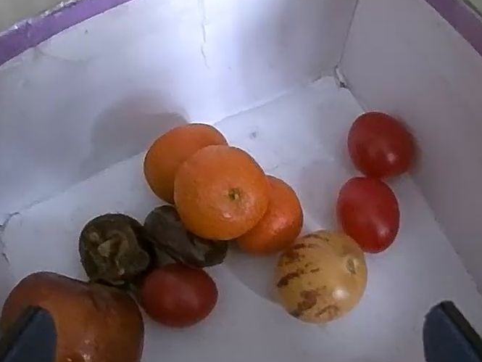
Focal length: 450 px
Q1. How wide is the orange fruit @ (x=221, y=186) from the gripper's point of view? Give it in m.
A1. ~0.041m

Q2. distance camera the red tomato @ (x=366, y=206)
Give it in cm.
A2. ~21.9cm

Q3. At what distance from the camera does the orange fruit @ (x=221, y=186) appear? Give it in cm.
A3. ~18.7cm

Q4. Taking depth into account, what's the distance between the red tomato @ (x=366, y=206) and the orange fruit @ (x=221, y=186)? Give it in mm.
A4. ~79mm

